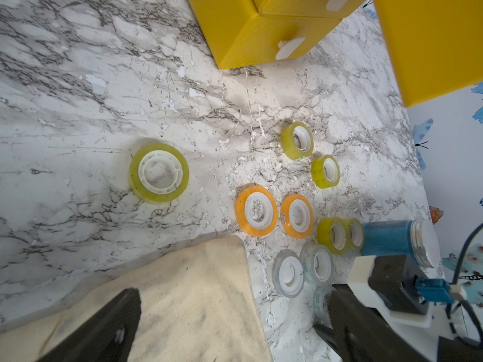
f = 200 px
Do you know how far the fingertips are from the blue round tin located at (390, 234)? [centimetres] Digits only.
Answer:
31.1
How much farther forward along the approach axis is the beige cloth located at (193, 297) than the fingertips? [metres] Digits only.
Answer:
0.054
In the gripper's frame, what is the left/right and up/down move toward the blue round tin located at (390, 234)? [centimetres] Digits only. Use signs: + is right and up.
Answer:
[23.2, -11.0]
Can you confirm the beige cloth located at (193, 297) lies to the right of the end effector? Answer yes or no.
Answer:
no
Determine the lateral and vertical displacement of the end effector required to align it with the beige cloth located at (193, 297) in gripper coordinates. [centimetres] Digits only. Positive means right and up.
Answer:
[-3.6, -7.3]
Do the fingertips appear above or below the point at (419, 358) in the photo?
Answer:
above
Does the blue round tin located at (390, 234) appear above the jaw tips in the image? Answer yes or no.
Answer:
yes
